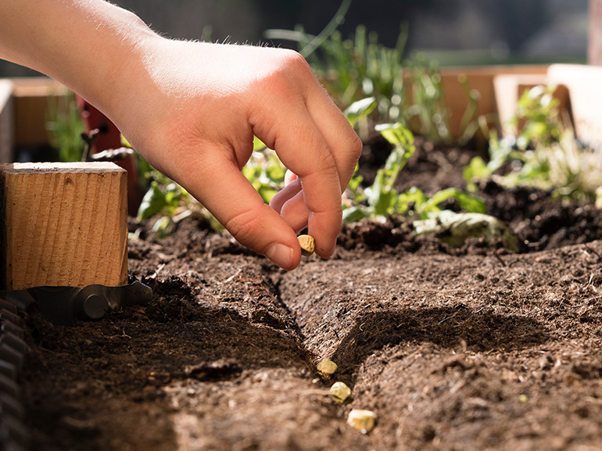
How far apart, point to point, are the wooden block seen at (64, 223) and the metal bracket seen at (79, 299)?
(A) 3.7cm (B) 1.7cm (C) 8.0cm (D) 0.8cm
A

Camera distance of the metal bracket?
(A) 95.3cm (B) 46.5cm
B

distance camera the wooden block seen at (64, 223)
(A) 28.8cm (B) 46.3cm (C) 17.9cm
B

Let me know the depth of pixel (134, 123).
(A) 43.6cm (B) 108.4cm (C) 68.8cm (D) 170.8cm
A

